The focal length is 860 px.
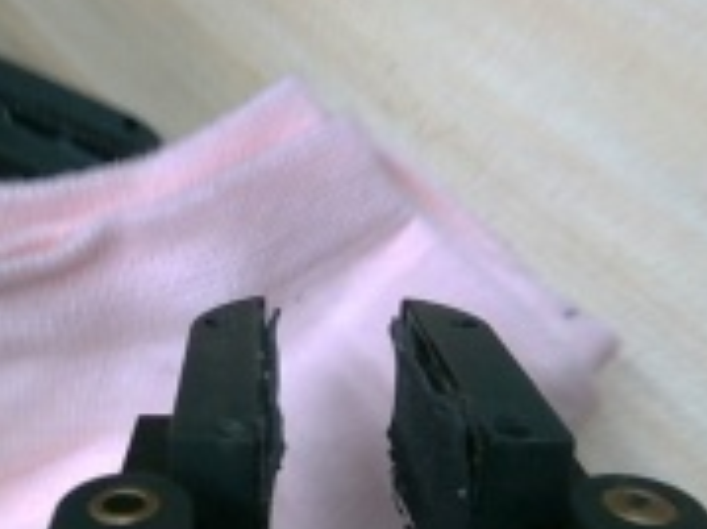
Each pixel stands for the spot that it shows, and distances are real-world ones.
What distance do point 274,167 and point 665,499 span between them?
0.083 meters

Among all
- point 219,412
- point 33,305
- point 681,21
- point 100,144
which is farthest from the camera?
point 681,21

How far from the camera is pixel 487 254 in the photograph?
14.8cm

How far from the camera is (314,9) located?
0.191 m

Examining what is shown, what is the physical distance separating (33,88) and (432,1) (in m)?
0.085

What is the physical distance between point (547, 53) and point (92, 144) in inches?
3.56

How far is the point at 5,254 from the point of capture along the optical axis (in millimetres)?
124

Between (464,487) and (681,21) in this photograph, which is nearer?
(464,487)

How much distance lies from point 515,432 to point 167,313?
7.0 centimetres

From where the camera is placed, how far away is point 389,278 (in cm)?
13.5

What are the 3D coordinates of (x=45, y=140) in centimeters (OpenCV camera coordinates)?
(-5.4, -2.2, 14.6)

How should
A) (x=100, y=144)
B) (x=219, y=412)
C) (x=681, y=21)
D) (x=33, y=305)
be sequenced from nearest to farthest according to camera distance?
(x=219, y=412) < (x=33, y=305) < (x=100, y=144) < (x=681, y=21)

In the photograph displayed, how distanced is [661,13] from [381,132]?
2.32 inches

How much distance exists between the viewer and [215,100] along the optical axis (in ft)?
0.600

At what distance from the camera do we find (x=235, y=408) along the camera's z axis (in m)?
0.071

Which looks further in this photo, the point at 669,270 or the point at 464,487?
the point at 669,270

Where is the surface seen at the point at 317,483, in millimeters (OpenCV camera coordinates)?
(-5, 32, 123)

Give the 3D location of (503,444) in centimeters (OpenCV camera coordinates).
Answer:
(1.2, 1.5, 7.0)

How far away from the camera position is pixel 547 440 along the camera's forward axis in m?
0.070

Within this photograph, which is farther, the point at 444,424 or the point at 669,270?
the point at 669,270

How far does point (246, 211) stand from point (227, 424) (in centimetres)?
7.0

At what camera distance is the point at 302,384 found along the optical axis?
0.409ft

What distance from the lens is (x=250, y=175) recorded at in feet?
0.442
